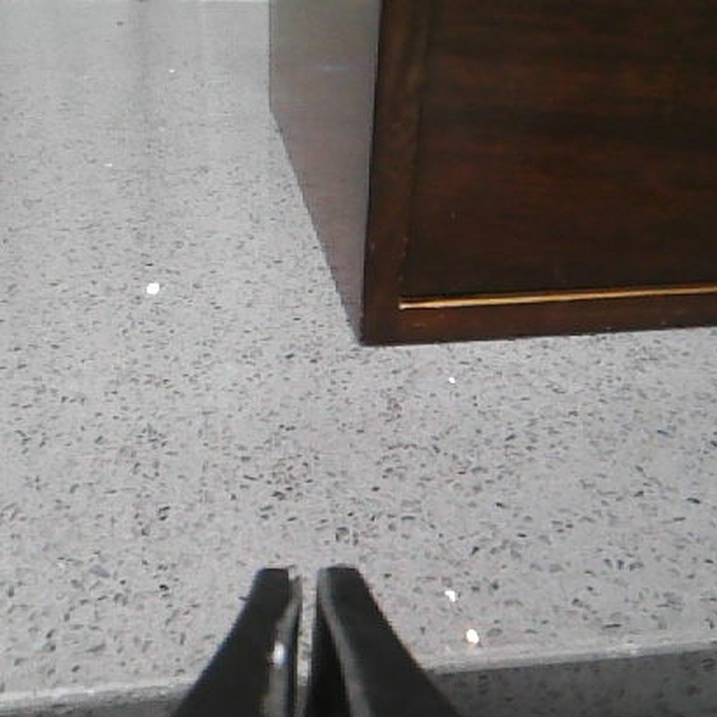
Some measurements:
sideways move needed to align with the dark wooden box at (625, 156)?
Right 0.089 m.
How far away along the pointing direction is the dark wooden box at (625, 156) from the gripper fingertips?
0.146 m.
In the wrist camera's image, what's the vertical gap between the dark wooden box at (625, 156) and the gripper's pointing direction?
Up 0.047 m.
